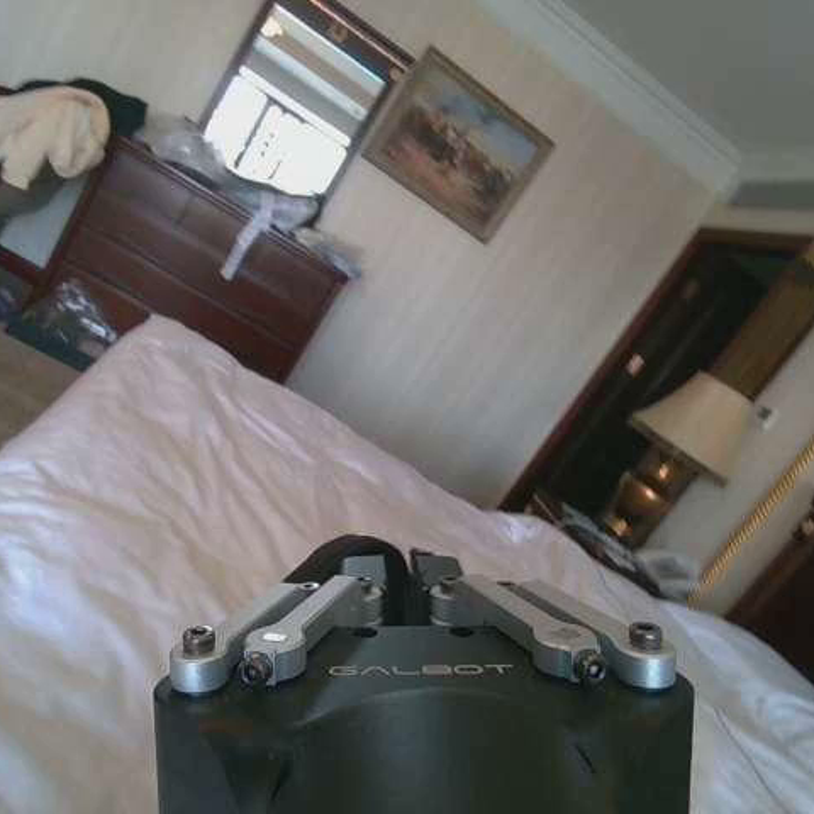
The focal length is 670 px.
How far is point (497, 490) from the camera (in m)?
4.089
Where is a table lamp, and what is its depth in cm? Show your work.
Position in the image: (694, 428)
Edges: (614, 495), (747, 398)
Apparent span = sqrt((747 - 614)^2 + (495 - 398)^2) = 165 px
True span ≈ 61.4 cm
Depth = focal length * true span / apparent span = 670 * 61.4 / 165 = 249.3 cm
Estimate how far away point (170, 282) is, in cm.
298.2
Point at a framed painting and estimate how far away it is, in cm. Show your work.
Position in the image: (446, 139)
Edges: (393, 99), (521, 189)
Apparent span = sqrt((521 - 393)^2 + (189 - 99)^2) = 156 px
True span ≈ 80.7 cm
Depth = focal length * true span / apparent span = 670 * 80.7 / 156 = 346.6 cm
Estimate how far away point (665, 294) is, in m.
3.683
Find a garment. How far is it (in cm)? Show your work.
Position in the image: (58, 126)
Edges: (32, 91), (51, 165)
Apparent span = sqrt((51 - 32)^2 + (165 - 91)^2) = 76 px
True span ≈ 28.1 cm
Depth = focal length * true span / apparent span = 670 * 28.1 / 76 = 247.7 cm
